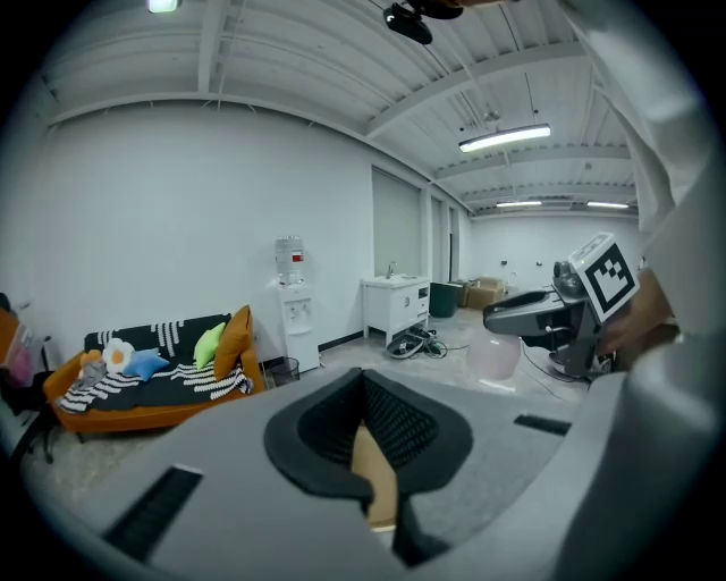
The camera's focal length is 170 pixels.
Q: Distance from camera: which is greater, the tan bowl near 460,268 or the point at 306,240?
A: Not in frame.
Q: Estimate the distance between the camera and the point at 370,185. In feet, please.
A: 7.5
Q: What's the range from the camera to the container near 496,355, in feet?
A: 0.6
